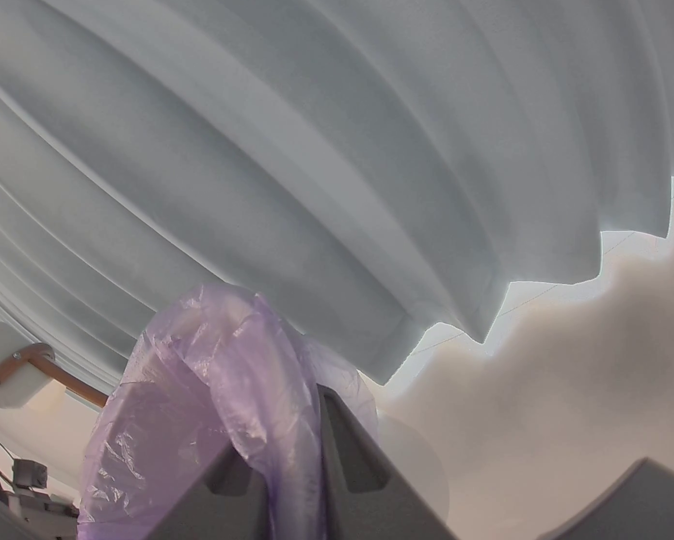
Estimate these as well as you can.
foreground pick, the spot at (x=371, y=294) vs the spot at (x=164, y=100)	the spot at (x=164, y=100)
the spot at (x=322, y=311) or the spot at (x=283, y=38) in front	the spot at (x=283, y=38)
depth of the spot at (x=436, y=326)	20.6 in
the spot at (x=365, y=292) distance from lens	16.5 in
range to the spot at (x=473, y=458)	12.8 in
